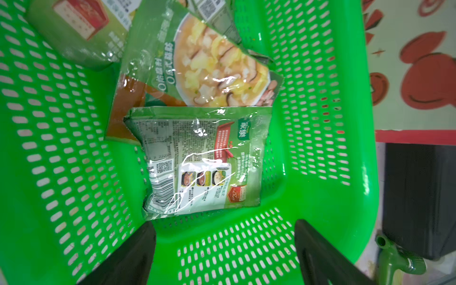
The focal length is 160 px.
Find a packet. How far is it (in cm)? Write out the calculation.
Location: (203, 144)
Edge pixels: (197, 107), (206, 210)
Size in pixels = sqrt((206 - 197)**2 + (210 - 107)**2) = 103 px
Physical size ~ 12.0 cm
Distance = focal length * physical size / size in pixels = 160 * 12.0 / 103 = 18.6 cm
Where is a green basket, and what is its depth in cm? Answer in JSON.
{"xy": [75, 178], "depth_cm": 11.5}
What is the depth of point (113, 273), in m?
0.06
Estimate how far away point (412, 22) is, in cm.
14.4
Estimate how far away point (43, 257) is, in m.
0.09
